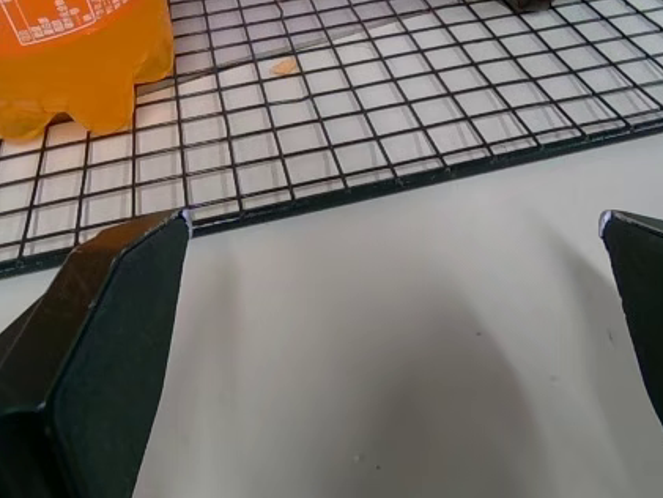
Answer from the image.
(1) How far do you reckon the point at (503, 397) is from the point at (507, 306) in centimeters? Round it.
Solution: 2 cm
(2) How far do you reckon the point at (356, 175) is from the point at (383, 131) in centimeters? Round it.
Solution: 2 cm
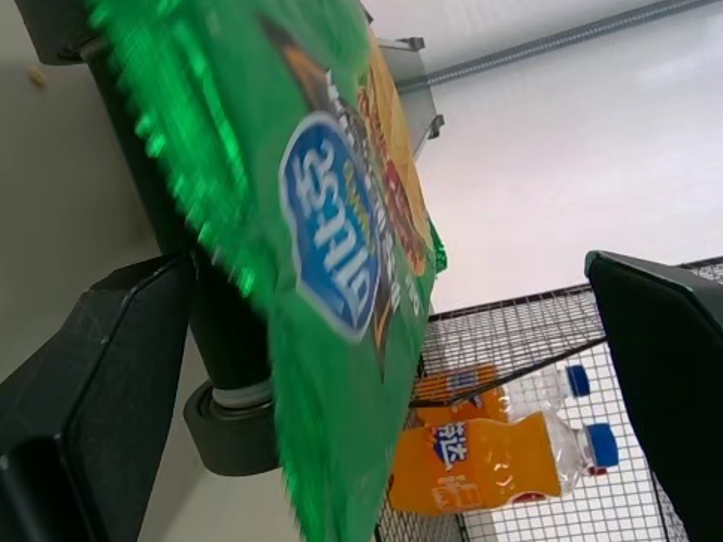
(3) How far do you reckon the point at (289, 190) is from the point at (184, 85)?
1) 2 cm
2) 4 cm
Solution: 1
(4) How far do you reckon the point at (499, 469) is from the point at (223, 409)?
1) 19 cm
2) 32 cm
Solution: 2
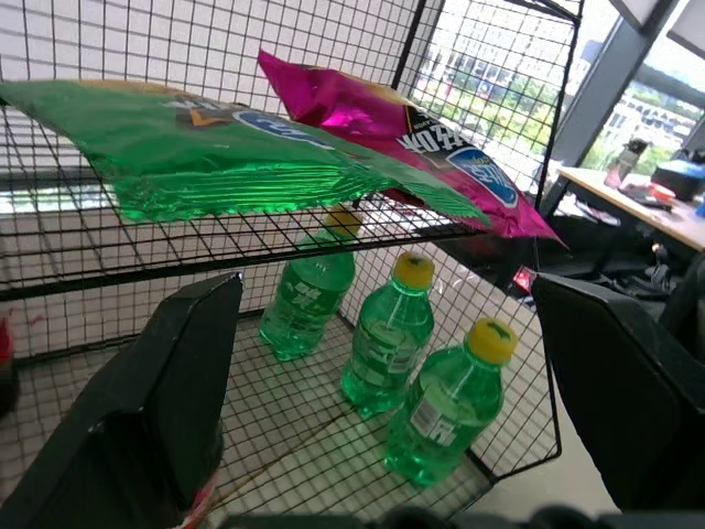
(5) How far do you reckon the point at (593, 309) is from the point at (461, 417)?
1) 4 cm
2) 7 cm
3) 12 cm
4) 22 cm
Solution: 4
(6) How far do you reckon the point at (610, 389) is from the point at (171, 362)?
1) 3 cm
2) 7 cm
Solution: 2
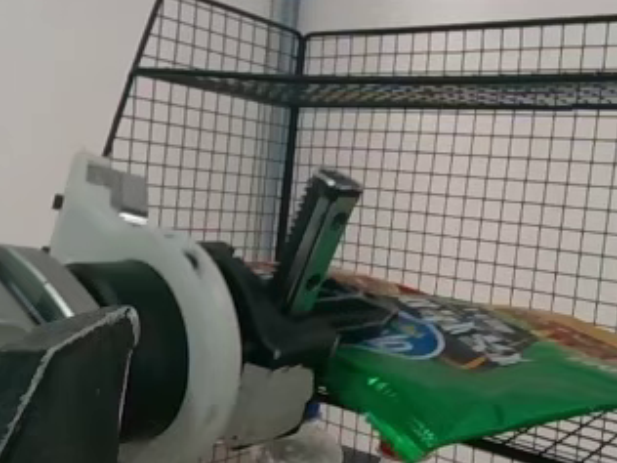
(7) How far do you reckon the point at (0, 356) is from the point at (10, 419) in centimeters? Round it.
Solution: 1 cm
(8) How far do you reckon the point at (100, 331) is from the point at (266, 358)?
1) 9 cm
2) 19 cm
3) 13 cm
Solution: 3
